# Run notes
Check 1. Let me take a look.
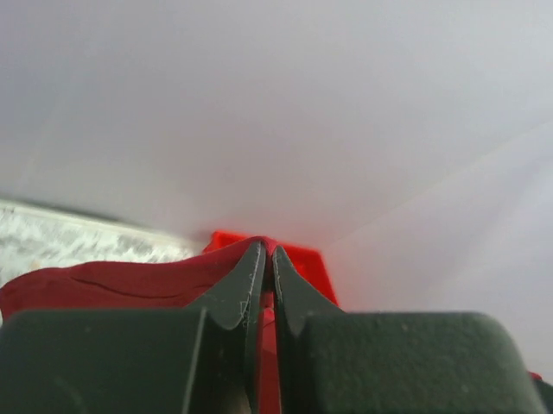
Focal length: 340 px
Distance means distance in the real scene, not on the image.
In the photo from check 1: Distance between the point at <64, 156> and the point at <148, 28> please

27.7 centimeters

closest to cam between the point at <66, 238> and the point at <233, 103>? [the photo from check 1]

the point at <233, 103>

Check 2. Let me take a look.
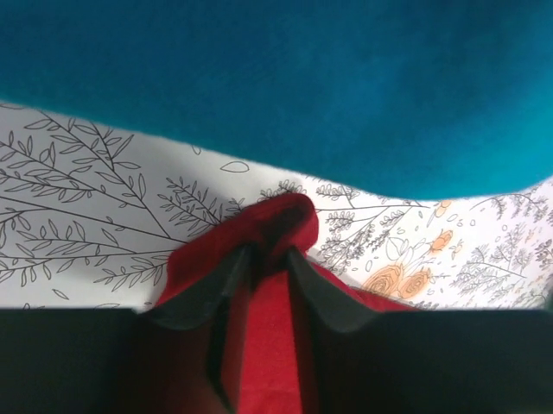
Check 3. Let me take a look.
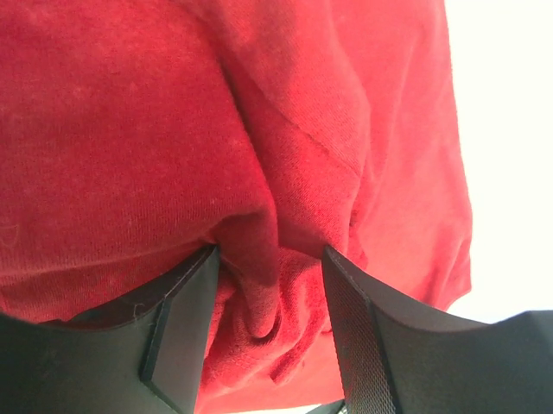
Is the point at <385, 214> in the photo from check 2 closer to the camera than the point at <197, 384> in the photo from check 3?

no

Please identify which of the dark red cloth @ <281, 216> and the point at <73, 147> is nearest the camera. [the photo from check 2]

the point at <73, 147>

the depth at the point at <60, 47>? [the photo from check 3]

8.6 centimeters

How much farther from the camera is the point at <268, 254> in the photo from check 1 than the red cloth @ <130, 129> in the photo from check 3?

3.0 centimeters

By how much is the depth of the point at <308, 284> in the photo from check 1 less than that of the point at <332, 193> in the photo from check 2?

6.3 centimeters

